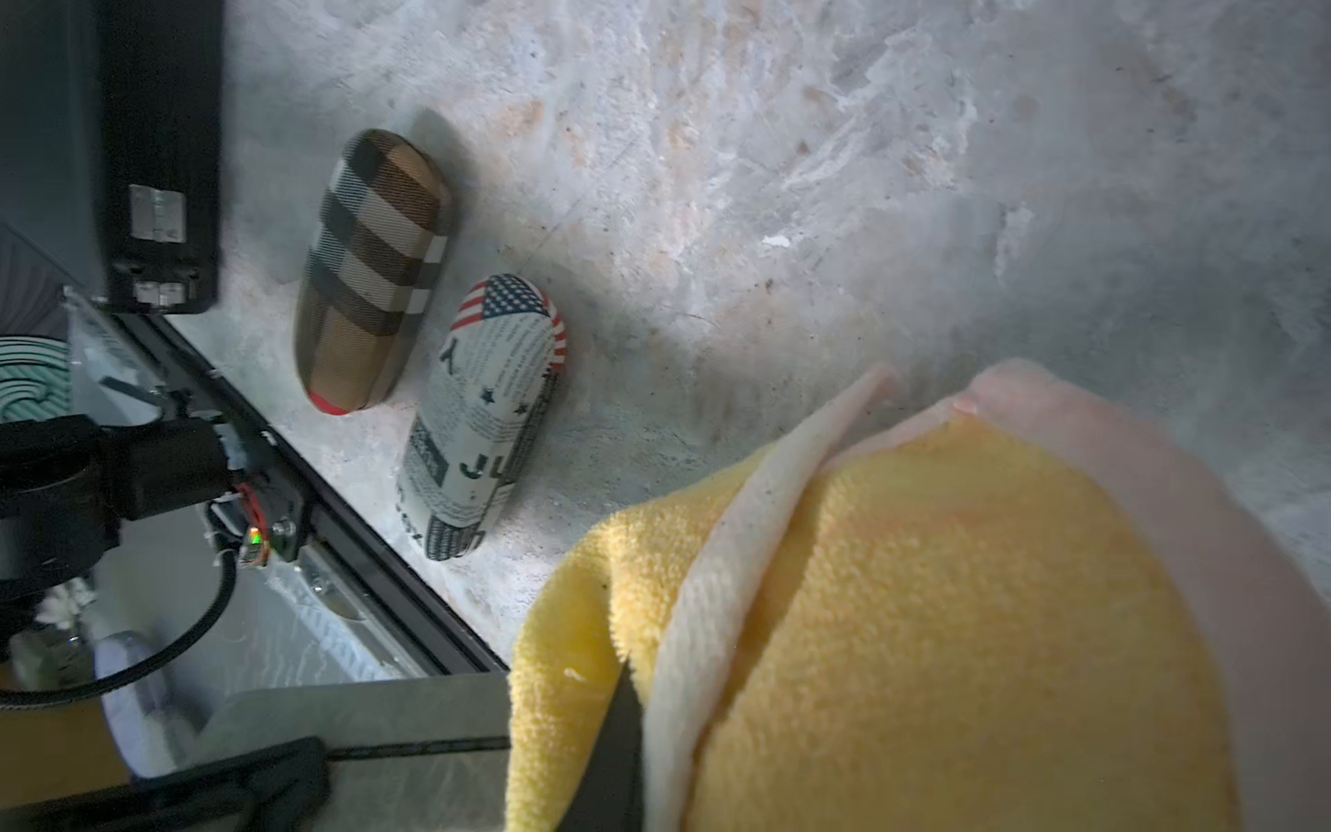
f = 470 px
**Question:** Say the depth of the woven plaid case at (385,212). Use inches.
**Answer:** 9.1 in

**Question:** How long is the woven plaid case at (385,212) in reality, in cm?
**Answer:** 15.5 cm

